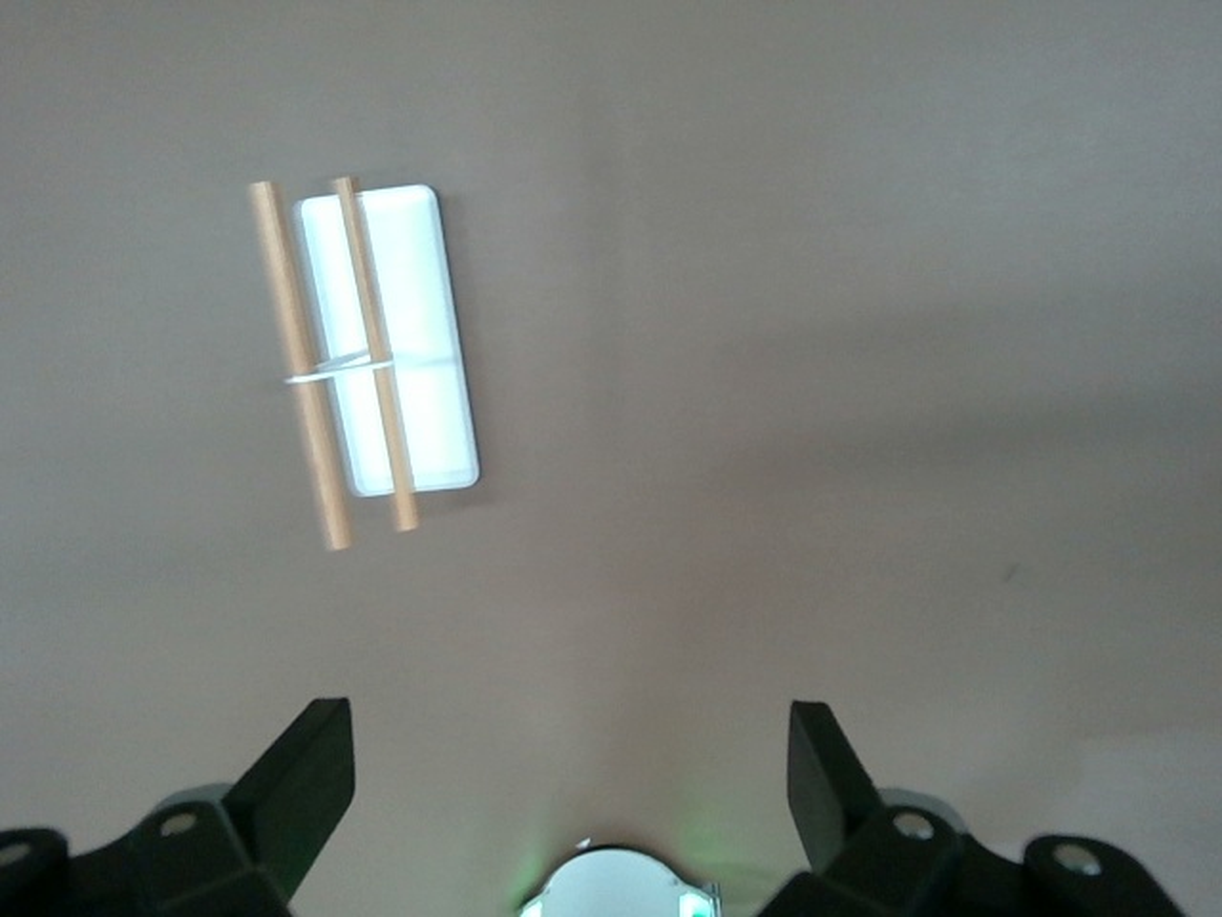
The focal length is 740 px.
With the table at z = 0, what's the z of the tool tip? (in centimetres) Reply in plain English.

The tool tip's height over the table is 46 cm.

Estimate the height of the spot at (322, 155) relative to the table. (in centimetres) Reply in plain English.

The spot at (322, 155) is 0 cm above the table.

